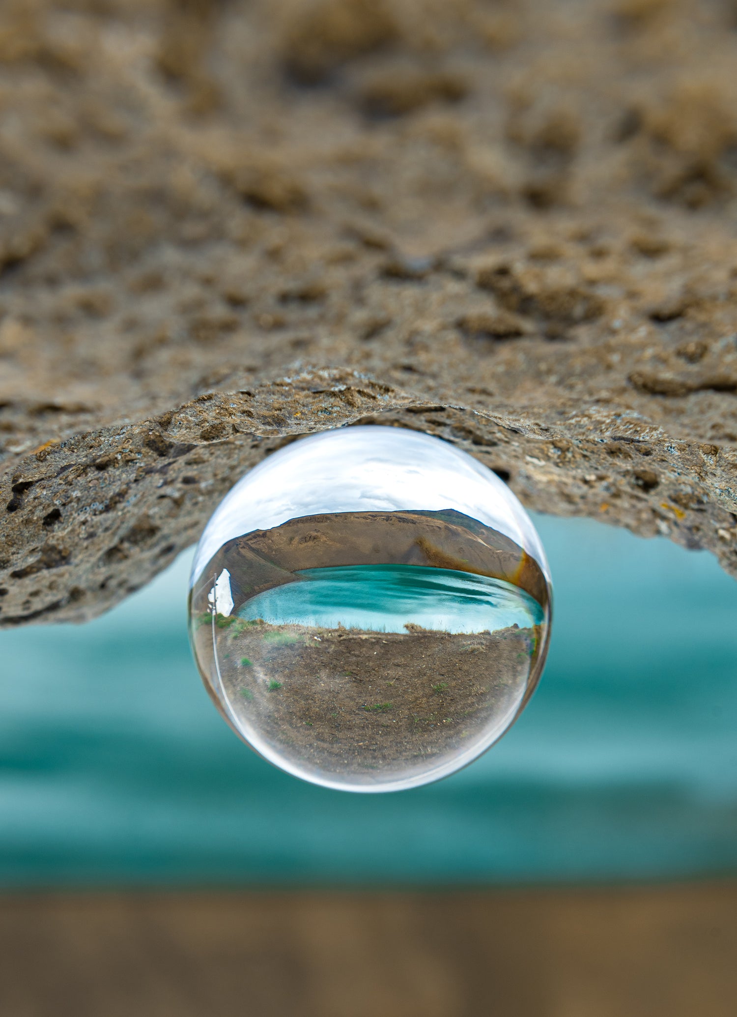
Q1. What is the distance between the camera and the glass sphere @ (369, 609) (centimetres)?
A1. 16.3 centimetres from the camera.

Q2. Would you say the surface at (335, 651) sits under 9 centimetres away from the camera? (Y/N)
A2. N

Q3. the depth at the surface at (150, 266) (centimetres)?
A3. The surface at (150, 266) sits about 10.7 centimetres away.

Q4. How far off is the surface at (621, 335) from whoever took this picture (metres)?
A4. 0.129 metres.

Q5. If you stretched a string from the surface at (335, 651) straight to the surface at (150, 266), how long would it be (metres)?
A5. My estimate is 0.092 metres.

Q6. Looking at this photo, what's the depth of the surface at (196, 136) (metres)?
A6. I'd estimate 0.097 metres.

